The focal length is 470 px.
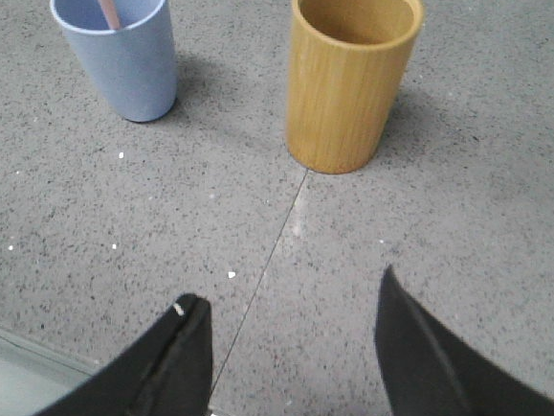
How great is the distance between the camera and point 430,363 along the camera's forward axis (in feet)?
0.264

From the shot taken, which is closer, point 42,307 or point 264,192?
point 42,307

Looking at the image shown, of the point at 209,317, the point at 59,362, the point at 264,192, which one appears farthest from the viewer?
the point at 264,192

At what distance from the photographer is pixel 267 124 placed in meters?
0.407

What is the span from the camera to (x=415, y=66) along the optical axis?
44.6 cm

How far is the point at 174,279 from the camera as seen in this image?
0.335 m

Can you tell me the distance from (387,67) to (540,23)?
301 millimetres

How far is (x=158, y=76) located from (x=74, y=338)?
19.5 cm

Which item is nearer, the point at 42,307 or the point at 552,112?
the point at 42,307

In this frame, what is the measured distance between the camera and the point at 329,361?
1.013 ft

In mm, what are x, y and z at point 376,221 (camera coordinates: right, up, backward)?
(76, -11, -361)

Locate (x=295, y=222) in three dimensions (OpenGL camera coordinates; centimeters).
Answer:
(1.4, -1.1, -35.9)

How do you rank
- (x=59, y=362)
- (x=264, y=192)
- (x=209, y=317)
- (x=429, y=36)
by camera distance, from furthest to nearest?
(x=429, y=36) > (x=264, y=192) > (x=59, y=362) > (x=209, y=317)

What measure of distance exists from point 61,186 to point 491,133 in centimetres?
35.8

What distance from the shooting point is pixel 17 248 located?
0.345 metres

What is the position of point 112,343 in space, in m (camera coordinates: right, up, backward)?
(-0.107, -0.088, -0.313)

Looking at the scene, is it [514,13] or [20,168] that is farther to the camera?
[514,13]

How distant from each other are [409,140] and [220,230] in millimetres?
179

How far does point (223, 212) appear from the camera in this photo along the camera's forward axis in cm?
36.3

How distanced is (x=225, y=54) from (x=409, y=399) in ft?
1.342

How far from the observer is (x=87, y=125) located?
0.403 m

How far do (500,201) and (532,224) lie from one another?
0.091 ft

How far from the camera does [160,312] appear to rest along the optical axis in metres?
0.323
